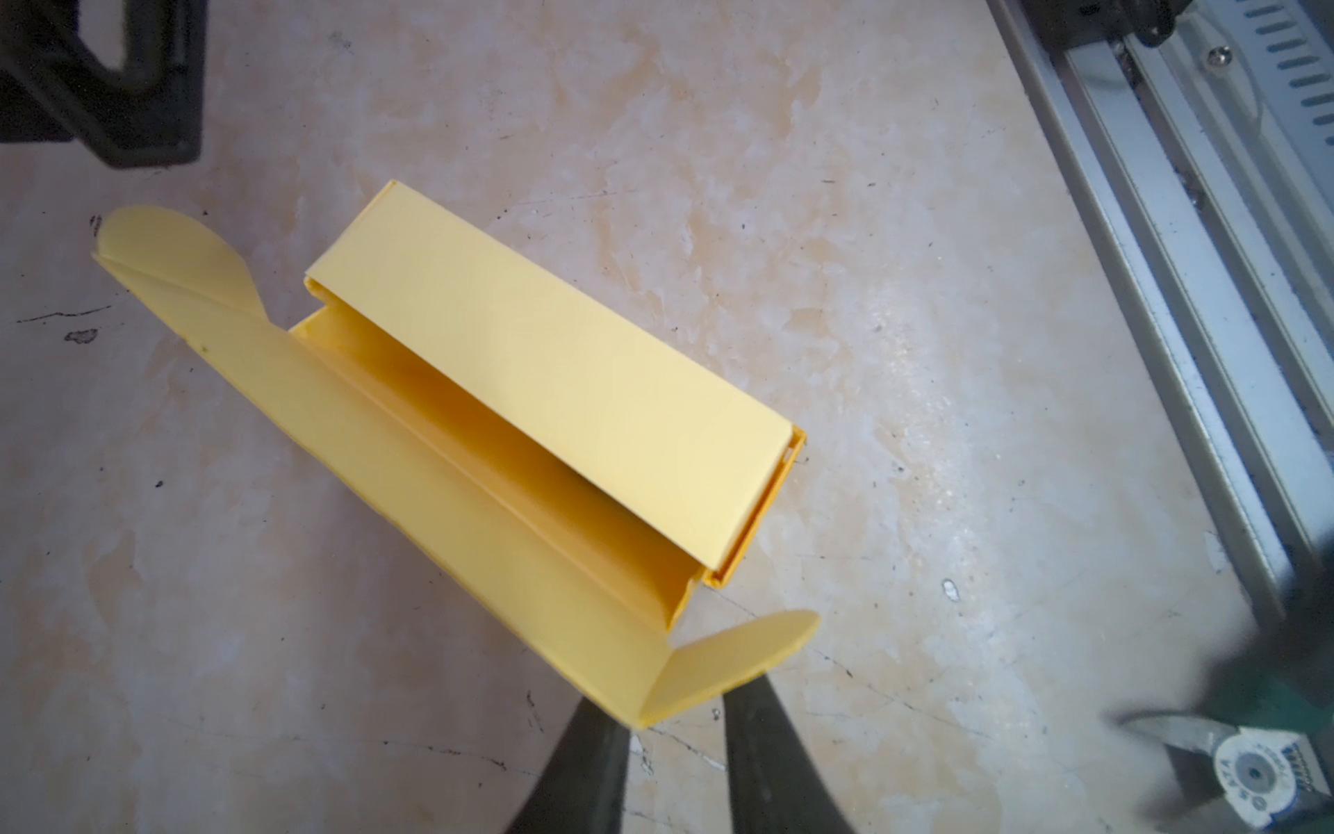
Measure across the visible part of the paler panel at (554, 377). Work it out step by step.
Physical size: about 3.8 cm
Endpoints: (517, 428), (606, 307)
Size in the image = sqrt((606 - 517)^2 + (428 - 307)^2) = 150 px
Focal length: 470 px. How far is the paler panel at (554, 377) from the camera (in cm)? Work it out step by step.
Distance from the camera = focal length * physical size / size in the image = 470 * 3.8 / 150 = 11.9 cm
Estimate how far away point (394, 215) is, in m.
0.144
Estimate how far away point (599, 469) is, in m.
0.115
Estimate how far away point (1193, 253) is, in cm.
21.6
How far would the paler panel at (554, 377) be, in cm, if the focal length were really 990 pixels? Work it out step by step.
Distance from the camera = focal length * physical size / size in the image = 990 * 3.8 / 150 = 25.1 cm
